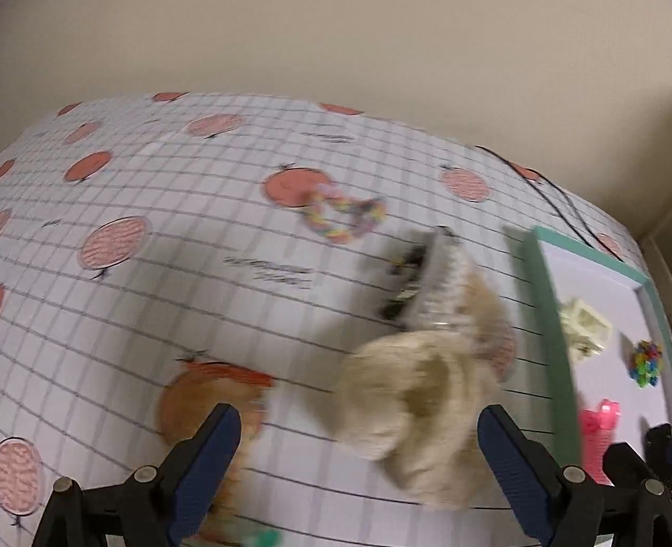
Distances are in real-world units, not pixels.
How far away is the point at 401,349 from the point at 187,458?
0.120 m

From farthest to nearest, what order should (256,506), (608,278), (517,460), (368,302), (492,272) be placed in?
(608,278) → (492,272) → (368,302) → (256,506) → (517,460)

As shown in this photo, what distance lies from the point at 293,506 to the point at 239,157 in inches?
12.73

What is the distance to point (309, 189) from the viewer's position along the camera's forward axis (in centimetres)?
30.3

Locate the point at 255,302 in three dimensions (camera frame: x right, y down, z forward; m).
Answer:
(-0.056, 0.020, 0.219)

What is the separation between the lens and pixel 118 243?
23.7 cm

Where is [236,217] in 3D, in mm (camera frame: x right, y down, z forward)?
(-86, -50, 269)

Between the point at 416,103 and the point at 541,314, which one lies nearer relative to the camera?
the point at 541,314

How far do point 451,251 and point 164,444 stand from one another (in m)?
0.220

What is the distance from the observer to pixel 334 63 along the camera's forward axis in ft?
1.343

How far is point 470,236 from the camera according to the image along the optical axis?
297 mm

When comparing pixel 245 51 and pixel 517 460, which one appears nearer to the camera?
pixel 517 460

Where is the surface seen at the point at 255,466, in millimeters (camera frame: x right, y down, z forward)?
(-47, 106, 153)

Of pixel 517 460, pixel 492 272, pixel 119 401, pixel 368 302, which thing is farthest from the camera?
pixel 492 272

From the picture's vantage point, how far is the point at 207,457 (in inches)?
3.01

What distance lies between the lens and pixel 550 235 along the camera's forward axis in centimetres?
28.3

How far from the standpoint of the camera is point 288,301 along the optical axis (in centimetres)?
22.3

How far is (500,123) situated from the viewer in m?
0.416

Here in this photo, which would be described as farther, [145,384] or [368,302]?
[368,302]

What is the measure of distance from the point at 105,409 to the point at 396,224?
10.85 inches

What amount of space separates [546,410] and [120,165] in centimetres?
49.5

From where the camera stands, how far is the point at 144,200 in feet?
0.896

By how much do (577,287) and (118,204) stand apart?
485 mm
